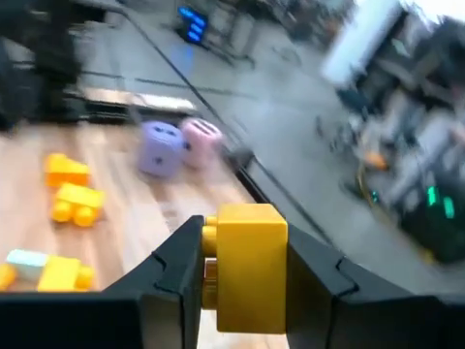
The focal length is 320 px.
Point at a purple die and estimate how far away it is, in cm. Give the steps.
Pixel: (162, 146)
Endpoints: (158, 175), (164, 123)
Apparent span = √((164 - 158)² + (175 - 123)²) = 52 px
Physical span ≈ 10.3 cm
Distance = focal length · physical span / apparent span = 320 · 10.3 / 52 = 63.4 cm
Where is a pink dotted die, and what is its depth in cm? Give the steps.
Pixel: (202, 135)
Endpoints: (190, 166), (205, 121)
Apparent span = √((205 - 190)² + (166 - 121)²) = 47 px
Physical span ≈ 10.4 cm
Distance = focal length · physical span / apparent span = 320 · 10.4 / 47 = 70.8 cm
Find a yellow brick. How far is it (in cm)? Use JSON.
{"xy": [252, 227], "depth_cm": 8.7}
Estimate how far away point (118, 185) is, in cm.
57.3
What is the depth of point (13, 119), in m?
0.186
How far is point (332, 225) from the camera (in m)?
2.423
